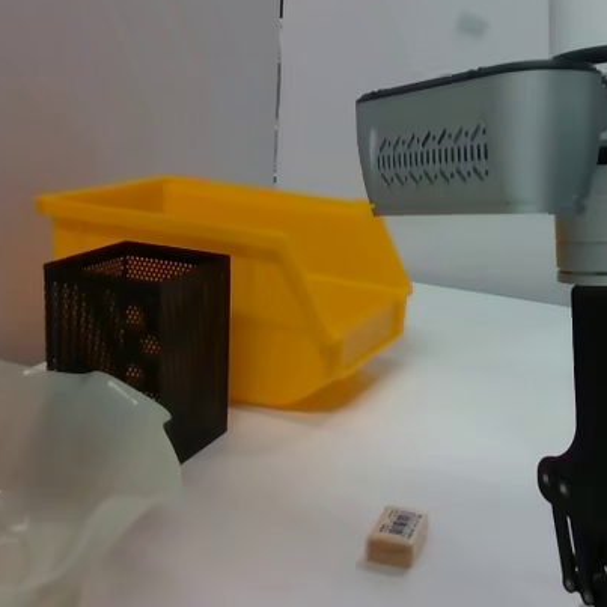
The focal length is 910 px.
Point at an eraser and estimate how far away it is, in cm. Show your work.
Pixel: (398, 533)
Edge pixels: (390, 565), (404, 509)
Apparent span = √((404 − 390)² + (565 − 509)²) = 58 px
True span ≈ 2.9 cm
Distance = focal length × true span ÷ apparent span = 910 × 2.9 ÷ 58 = 45.5 cm
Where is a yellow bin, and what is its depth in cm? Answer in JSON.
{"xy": [295, 283], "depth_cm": 55.0}
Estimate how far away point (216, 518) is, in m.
0.456
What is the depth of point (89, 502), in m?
0.443
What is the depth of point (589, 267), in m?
0.296
